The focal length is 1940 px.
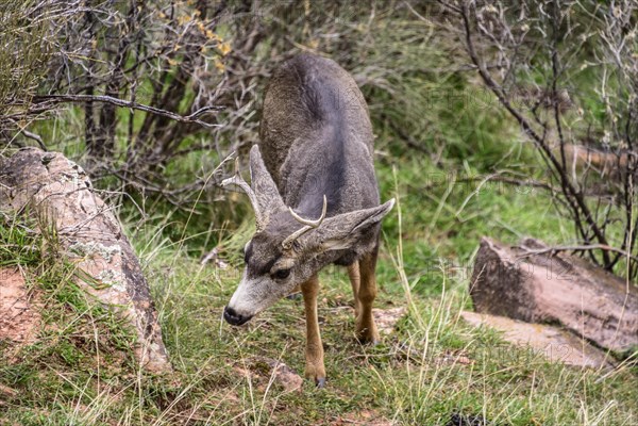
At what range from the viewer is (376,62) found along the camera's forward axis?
1887 cm

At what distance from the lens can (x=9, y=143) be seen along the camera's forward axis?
433 inches

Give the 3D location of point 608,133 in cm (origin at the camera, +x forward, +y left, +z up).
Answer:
(1399, -210, 57)

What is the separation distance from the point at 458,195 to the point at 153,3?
562cm

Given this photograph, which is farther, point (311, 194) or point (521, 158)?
point (521, 158)

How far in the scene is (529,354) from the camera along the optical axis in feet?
41.7

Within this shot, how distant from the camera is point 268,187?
11242 mm

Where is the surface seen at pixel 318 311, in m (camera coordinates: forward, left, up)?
(13.28, 0.00, -0.68)

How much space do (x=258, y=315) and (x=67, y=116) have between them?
11.9 feet

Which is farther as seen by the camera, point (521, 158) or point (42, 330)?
point (521, 158)

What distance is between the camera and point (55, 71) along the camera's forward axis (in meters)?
12.6

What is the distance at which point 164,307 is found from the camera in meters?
11.1

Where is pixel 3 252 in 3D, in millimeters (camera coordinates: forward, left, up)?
(9984, 1627, -206)

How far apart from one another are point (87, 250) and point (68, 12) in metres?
1.46

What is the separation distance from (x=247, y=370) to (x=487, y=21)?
7.68m

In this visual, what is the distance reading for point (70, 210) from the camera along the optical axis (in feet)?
34.8

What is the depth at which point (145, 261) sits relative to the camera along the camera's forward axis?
39.0 feet

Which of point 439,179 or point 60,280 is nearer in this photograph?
point 60,280

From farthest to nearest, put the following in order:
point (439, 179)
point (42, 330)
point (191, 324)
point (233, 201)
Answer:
1. point (439, 179)
2. point (233, 201)
3. point (191, 324)
4. point (42, 330)

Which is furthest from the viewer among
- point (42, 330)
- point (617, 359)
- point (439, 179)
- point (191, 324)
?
point (439, 179)

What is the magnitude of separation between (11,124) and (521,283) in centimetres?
502

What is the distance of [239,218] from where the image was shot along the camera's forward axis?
1655cm

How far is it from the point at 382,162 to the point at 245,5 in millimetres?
4128
